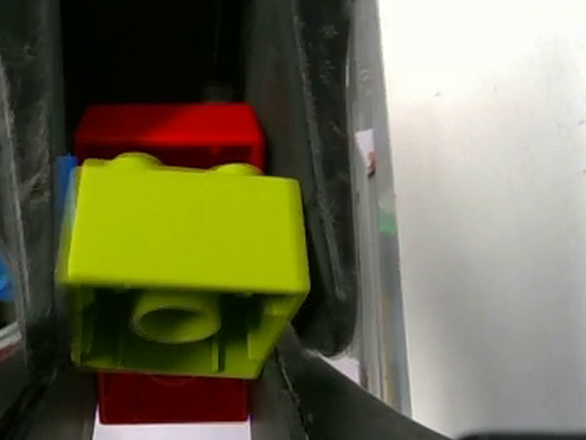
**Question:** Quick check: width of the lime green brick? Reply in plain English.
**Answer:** Around 3.3 centimetres across.

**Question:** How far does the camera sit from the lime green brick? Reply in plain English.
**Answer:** 8.8 centimetres or so.

